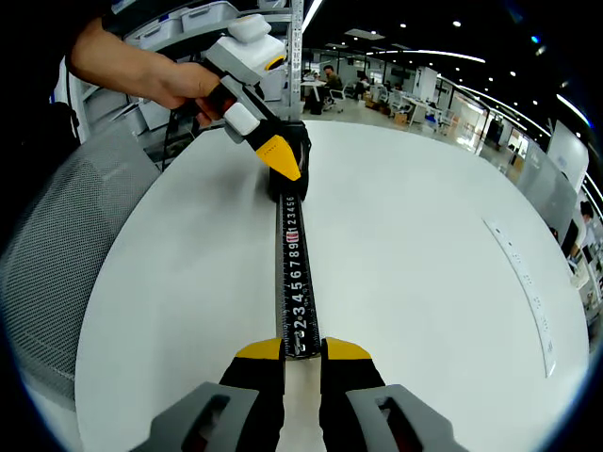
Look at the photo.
**Find the distance between point x=349, y=254 and point x=206, y=347. In cm, please. A rough figure will do.**
14 centimeters

**depth from camera for point x=349, y=254
In cm, please. A rough figure will do.**
17 centimeters

**Camera-wise, point x=368, y=233 or point x=334, y=150, which is closer?**
point x=368, y=233

**How distant is point x=405, y=291 from point x=334, y=150 in cm? A rough figure will do.**
29 centimeters

**From where the camera is, is point x=317, y=134 the more distant one compared to point x=405, y=291? Return a boolean.**
true

